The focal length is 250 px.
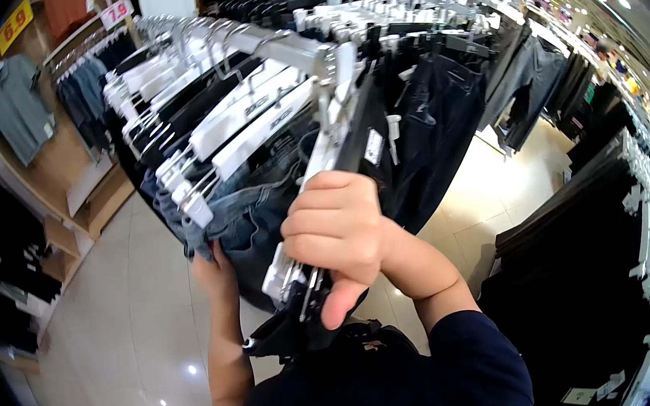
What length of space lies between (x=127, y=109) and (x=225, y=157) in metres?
0.298

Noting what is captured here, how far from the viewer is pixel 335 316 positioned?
0.437 ft

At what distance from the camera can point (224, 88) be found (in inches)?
11.37

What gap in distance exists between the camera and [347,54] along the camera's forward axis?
0.156 metres

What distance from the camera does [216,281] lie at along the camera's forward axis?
32.6 centimetres

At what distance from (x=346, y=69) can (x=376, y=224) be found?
0.114m

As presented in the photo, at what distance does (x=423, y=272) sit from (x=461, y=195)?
5.237 feet

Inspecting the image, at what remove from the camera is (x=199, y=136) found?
24.6cm

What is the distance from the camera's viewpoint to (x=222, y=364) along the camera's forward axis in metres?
0.306

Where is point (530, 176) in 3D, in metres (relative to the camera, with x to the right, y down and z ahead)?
(1.861, -0.221, 1.638)

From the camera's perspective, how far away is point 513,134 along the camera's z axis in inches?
56.47

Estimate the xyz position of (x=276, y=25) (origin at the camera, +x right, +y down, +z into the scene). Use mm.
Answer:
(-122, -431, 474)

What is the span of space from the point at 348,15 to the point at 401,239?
0.512m

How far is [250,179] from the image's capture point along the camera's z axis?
332 mm

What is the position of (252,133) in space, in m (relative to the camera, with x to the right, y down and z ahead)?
(-0.078, -0.073, 0.245)

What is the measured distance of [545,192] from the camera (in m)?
1.534
